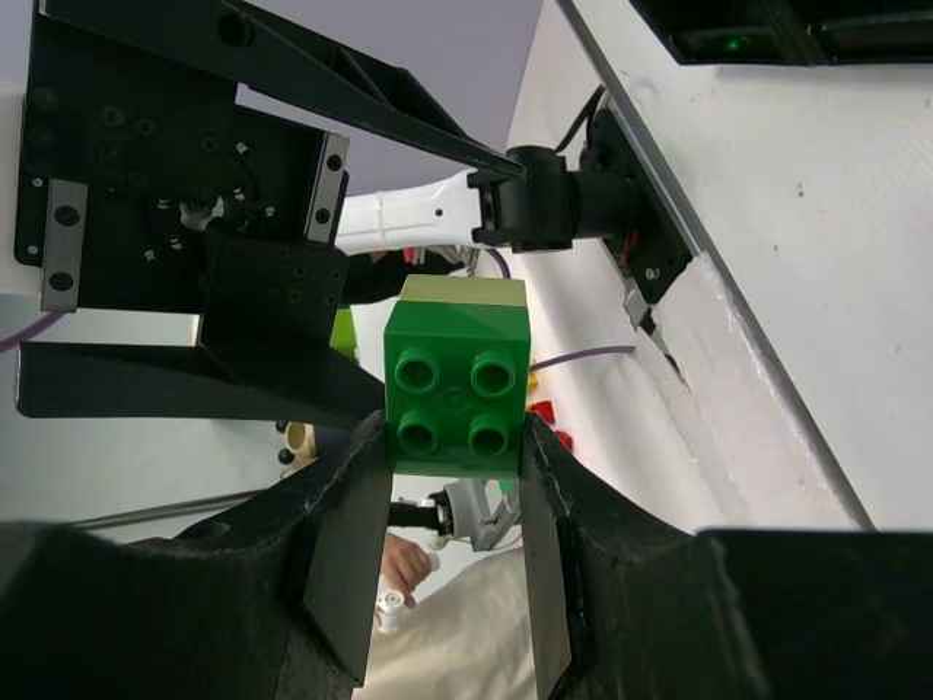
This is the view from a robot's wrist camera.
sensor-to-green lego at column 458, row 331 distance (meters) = 0.131
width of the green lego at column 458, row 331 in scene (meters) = 0.032
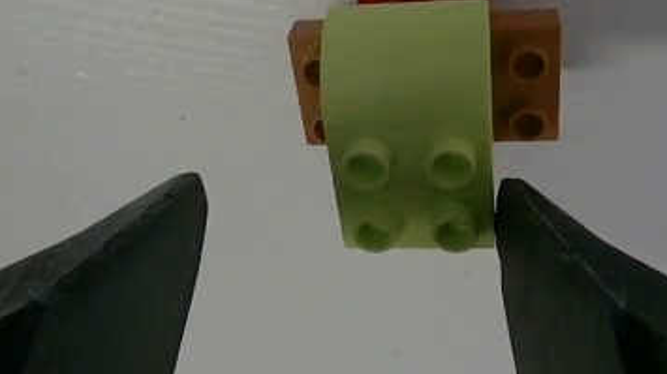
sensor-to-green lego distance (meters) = 0.137
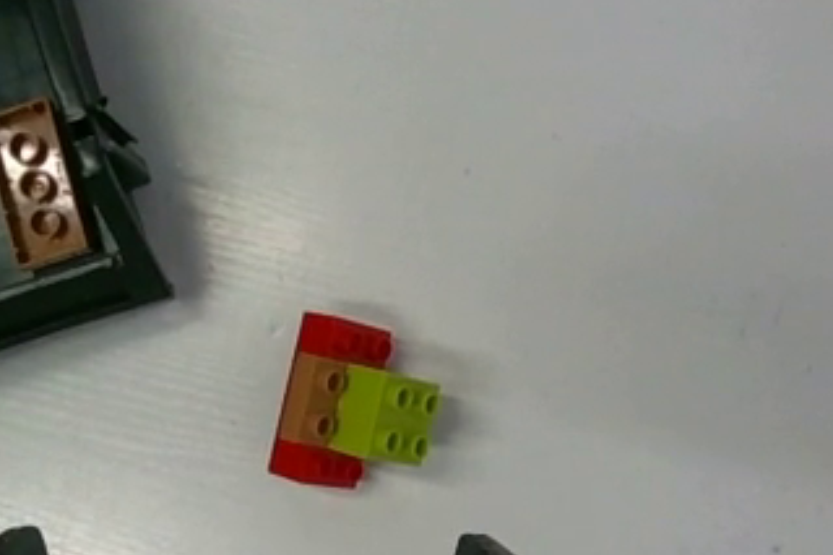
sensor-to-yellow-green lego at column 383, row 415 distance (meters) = 0.363
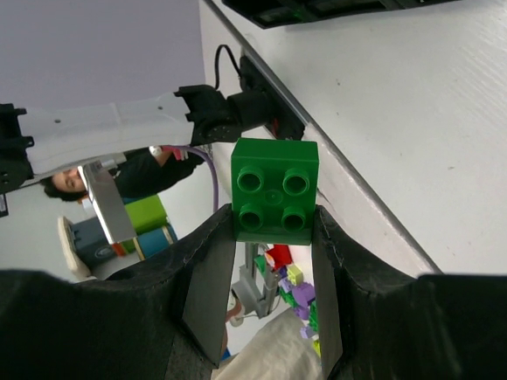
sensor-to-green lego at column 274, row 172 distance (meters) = 0.129
